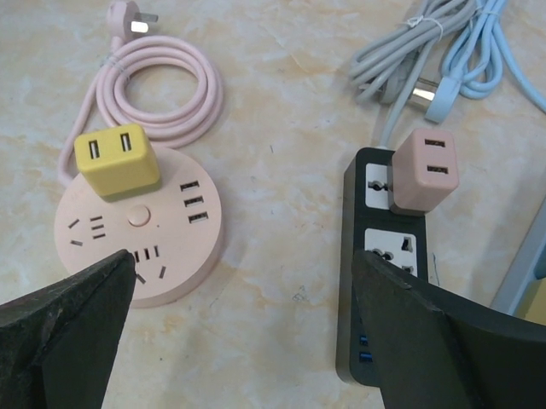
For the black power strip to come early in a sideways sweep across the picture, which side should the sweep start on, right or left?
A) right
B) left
A)

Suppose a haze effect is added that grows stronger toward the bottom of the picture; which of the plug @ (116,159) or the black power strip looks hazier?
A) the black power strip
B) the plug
A)

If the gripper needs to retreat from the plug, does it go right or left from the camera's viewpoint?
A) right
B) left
A)

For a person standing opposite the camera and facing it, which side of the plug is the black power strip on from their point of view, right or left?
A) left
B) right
A)

